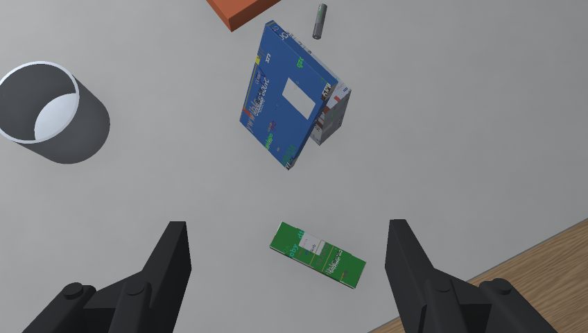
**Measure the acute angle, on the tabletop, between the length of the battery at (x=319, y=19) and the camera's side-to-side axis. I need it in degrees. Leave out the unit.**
79

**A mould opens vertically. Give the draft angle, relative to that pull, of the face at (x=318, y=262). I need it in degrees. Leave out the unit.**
90

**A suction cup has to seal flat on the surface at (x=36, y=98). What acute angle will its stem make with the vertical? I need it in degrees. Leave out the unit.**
90

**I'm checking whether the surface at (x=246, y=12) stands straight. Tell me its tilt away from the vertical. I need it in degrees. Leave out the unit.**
1

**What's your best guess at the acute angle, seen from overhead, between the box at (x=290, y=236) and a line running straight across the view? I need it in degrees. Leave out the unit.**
26

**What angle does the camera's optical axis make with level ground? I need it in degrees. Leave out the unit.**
75

